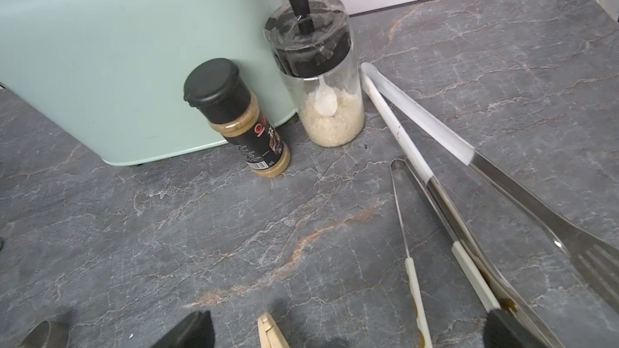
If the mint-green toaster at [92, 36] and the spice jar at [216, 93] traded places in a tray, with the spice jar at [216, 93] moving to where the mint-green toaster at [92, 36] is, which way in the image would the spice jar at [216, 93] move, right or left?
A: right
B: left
B
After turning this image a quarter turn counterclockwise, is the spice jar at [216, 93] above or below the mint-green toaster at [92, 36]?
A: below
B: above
B
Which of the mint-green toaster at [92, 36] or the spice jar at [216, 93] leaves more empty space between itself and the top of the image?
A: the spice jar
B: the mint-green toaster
A
